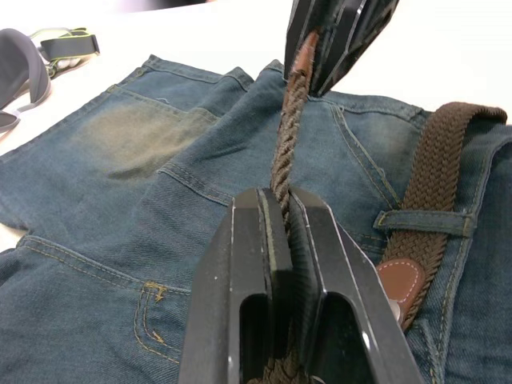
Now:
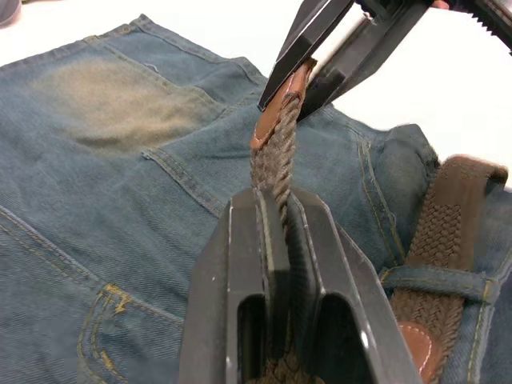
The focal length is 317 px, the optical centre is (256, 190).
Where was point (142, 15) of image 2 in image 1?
[151, 56]
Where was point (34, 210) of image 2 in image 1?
[79, 242]
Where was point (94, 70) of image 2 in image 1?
[117, 114]
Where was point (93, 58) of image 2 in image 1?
[115, 104]
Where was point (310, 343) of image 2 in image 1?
on the gripper
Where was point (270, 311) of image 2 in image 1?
on the gripper
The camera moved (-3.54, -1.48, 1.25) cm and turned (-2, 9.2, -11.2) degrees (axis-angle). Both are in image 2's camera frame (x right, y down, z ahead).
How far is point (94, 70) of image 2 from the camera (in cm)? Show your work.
In image 1: (117, 114)
Lens distortion: small
Corrected for the turn = (117, 114) rotated by (2, -9.2, 11.2) degrees = (71, 62)
Shift in x = 71 - 94 = -23 px
Pixels from centre = 71 - 256 = -185 px
Depth = (focal length * move right - pixels from centre * move ahead) / shift = (317 * (-3.54) - (-185) * 1.25) / (-23) = (-1122.18 - (-231.25)) / (-23) = -890.93 / (-23) = 38.7 cm
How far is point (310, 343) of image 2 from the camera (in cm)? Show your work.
In image 1: it moves with the camera, so can't triangulate
Depth by eye: about 6.3 cm
